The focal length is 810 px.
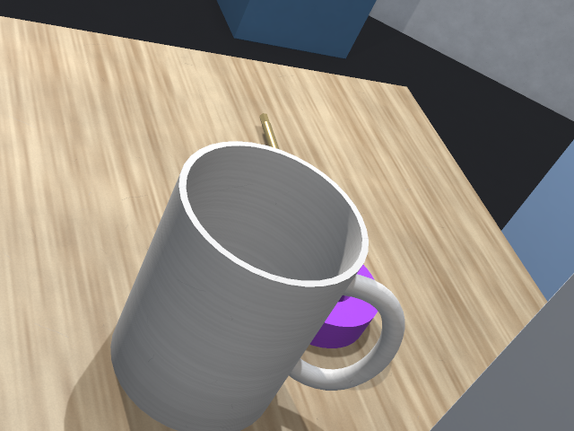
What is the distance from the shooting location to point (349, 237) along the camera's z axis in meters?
0.357

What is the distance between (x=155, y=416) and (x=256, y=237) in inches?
3.82

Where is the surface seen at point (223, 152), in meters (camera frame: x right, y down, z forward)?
(-0.028, -0.028, 0.356)

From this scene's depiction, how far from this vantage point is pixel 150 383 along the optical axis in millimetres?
356

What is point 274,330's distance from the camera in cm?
32.4

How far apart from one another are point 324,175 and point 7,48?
10.48 inches

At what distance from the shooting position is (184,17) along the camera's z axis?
2572mm

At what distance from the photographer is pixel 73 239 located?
42.5cm

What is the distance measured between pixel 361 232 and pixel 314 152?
0.236 m

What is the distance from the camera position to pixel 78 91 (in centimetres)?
51.9

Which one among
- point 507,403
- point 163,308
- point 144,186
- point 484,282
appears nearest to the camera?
point 507,403

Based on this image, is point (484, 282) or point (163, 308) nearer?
point (163, 308)

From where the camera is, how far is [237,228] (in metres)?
0.395

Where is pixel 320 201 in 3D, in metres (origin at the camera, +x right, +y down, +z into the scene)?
(0.015, -0.006, 0.372)

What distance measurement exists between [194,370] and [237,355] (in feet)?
0.072

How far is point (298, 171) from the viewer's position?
0.370 meters

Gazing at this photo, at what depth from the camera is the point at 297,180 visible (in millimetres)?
373

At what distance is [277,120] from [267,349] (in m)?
0.285

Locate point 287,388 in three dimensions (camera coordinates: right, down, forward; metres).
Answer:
(0.000, 0.087, 0.410)

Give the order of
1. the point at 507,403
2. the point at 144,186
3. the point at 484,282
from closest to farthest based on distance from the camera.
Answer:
the point at 507,403 → the point at 144,186 → the point at 484,282

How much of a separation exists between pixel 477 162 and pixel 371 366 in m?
2.365

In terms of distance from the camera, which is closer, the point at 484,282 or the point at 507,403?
the point at 507,403

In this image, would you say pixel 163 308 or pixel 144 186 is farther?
pixel 144 186
